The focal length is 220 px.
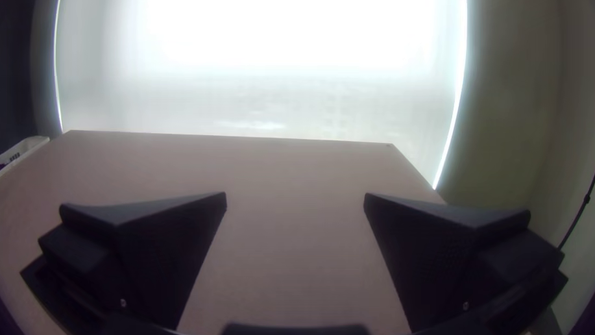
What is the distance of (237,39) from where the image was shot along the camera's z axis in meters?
0.56

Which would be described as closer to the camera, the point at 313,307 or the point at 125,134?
the point at 313,307

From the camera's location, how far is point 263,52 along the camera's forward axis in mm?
577

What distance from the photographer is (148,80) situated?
1.983 ft

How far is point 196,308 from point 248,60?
2.027 feet

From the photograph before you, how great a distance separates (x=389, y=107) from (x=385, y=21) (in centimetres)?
27.5

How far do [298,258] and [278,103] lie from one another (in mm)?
505

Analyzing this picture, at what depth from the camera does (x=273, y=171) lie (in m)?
0.41

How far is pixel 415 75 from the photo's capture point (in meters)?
0.59

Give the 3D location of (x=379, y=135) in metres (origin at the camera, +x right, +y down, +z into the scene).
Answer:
(0.269, -0.100, 0.687)

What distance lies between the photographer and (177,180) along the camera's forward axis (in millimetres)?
360

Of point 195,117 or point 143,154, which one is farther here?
point 195,117

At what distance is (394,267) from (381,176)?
351 mm

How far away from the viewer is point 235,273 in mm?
211

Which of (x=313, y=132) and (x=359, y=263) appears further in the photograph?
(x=313, y=132)

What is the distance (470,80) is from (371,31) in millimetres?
402

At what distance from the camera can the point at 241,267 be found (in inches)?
8.65

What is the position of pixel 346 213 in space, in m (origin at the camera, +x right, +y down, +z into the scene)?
(0.070, 0.067, 0.312)

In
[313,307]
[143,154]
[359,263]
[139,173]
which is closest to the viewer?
[313,307]

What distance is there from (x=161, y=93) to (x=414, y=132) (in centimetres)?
87.6

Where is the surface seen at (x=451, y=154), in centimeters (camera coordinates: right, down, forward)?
(57.9, -3.1, 69.6)

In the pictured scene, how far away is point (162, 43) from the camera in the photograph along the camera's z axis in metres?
0.55

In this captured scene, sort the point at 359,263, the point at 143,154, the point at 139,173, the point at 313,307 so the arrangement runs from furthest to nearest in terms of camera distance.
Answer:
the point at 143,154 → the point at 139,173 → the point at 359,263 → the point at 313,307
